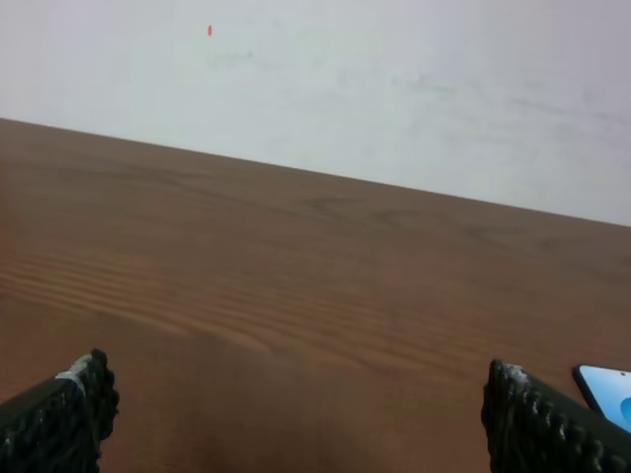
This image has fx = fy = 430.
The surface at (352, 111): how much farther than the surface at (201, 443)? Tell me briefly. It's 32.1 centimetres farther away.
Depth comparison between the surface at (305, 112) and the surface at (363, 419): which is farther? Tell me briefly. Probably the surface at (305, 112).
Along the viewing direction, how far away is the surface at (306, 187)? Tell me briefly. Roughly 57.7 centimetres.
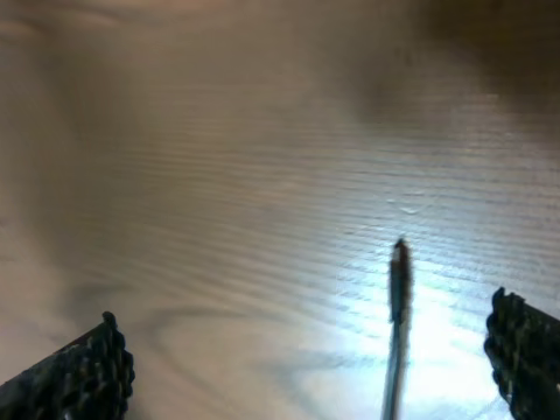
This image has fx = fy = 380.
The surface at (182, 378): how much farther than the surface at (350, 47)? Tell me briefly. It's 10.1 centimetres farther away.
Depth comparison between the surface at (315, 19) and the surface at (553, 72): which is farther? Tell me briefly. Probably the surface at (315, 19).
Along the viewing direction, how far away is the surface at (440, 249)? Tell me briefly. Roughly 17.3 centimetres.
